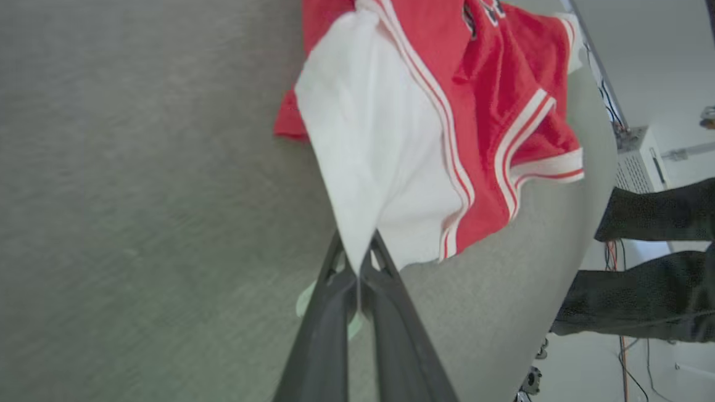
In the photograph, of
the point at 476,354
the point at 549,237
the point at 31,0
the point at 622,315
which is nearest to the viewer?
the point at 31,0

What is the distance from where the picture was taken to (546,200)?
345 mm

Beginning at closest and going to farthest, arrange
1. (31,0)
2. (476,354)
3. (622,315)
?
(31,0), (476,354), (622,315)

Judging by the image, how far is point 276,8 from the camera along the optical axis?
18.9 cm

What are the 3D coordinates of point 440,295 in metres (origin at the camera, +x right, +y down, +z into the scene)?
(0.062, 0.071, 0.232)

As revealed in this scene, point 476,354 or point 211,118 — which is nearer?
point 211,118

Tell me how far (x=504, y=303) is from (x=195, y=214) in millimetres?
267

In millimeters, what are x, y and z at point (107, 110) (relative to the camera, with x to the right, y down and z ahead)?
(-115, -42, 135)

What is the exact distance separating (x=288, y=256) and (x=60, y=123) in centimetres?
11.9

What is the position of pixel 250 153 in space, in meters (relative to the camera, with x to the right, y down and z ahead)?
(-0.059, -0.026, 0.165)

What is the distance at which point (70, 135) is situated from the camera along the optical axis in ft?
0.415

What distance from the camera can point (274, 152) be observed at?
0.565 feet

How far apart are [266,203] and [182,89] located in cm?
7.3

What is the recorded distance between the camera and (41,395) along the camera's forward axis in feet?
0.364

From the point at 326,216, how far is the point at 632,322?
0.730 metres

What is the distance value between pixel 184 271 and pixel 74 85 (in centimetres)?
9.8

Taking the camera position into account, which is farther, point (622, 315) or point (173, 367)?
point (622, 315)

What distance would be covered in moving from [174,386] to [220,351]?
0.022m

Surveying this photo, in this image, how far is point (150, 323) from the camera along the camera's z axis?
0.436 feet

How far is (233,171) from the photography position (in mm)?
159

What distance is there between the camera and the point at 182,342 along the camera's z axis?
13.8 centimetres

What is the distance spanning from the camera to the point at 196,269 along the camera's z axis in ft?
0.474

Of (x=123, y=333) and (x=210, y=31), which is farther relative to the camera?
(x=210, y=31)
